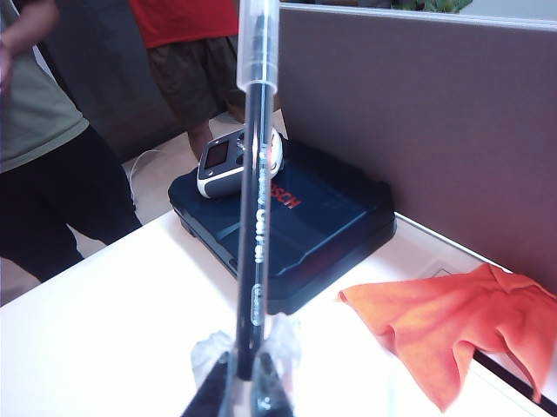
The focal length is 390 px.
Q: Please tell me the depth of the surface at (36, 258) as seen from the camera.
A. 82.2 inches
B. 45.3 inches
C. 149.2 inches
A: B. 45.3 inches
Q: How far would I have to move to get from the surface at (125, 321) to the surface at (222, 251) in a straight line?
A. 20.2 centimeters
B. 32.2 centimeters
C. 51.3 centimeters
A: A. 20.2 centimeters
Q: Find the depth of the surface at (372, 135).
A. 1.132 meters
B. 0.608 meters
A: B. 0.608 meters
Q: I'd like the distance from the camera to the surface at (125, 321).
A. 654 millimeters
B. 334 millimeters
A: A. 654 millimeters
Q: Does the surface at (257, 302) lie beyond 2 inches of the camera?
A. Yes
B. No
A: A. Yes
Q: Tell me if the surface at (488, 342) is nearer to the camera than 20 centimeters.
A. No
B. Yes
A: A. No
